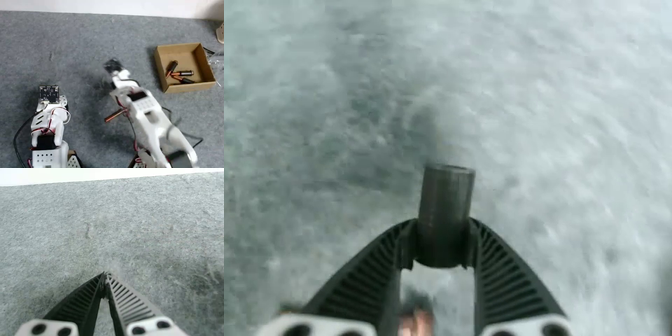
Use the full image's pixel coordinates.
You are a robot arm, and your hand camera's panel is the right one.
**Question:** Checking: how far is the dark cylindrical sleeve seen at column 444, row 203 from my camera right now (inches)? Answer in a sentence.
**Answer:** In camera coordinates, the dark cylindrical sleeve seen at column 444, row 203 has a depth of 4.6 in.

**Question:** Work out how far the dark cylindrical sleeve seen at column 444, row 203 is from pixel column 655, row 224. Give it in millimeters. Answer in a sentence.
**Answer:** The segment joining the dark cylindrical sleeve seen at column 444, row 203 and pixel column 655, row 224 has a length of 132 mm.

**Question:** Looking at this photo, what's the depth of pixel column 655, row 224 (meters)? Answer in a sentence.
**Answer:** Pixel column 655, row 224 lies at roughly 0.177 m from the camera.

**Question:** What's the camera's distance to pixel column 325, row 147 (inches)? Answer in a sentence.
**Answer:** The distance between the lens and pixel column 325, row 147 is 6.4 in.

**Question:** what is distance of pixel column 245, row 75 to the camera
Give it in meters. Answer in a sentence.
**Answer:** Pixel column 245, row 75 has a depth from the camera of 0.160 m.

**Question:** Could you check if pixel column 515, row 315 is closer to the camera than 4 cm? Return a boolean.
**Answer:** false

